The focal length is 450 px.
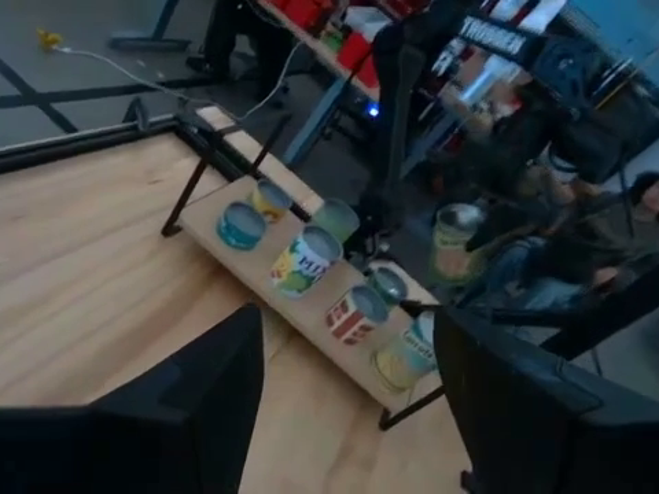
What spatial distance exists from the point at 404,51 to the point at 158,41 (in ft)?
9.052

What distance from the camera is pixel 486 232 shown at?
593 mm

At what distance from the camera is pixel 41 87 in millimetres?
1983

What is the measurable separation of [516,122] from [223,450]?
1.908 ft

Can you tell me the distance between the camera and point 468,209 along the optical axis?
0.597 metres

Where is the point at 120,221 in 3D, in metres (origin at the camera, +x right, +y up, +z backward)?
(-0.275, 0.033, -0.574)

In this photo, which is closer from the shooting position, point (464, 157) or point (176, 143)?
point (464, 157)

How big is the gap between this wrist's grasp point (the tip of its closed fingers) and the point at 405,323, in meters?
0.642

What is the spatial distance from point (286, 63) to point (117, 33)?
1.067 m

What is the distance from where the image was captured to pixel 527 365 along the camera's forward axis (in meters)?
0.073

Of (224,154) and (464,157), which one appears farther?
(224,154)

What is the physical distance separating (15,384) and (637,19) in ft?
16.385

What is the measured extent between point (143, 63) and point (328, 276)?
2.564 m

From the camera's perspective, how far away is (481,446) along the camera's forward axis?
8.3cm

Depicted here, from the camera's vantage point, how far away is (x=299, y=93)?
3.830m

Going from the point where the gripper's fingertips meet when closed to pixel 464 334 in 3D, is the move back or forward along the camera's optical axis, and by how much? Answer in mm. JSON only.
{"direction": "back", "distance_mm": 21}

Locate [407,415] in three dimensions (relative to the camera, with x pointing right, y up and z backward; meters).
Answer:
(0.105, -0.229, -0.605)

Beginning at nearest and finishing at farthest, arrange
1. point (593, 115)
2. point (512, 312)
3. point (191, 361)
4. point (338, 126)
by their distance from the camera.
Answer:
point (191, 361) < point (593, 115) < point (512, 312) < point (338, 126)

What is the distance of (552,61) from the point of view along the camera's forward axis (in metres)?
0.542

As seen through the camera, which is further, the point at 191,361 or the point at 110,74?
the point at 110,74

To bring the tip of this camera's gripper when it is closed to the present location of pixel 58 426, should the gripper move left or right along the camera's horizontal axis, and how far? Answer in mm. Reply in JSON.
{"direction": "left", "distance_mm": 28}

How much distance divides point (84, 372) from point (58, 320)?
63mm

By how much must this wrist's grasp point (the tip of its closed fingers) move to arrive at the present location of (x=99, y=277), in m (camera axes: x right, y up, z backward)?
(-0.271, -0.015, -0.390)

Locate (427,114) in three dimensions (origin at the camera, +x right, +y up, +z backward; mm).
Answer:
(480, 651, -2201)

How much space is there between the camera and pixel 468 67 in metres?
2.082

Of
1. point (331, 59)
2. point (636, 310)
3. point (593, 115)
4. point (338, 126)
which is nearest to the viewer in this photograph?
point (593, 115)

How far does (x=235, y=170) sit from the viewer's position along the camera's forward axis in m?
0.800
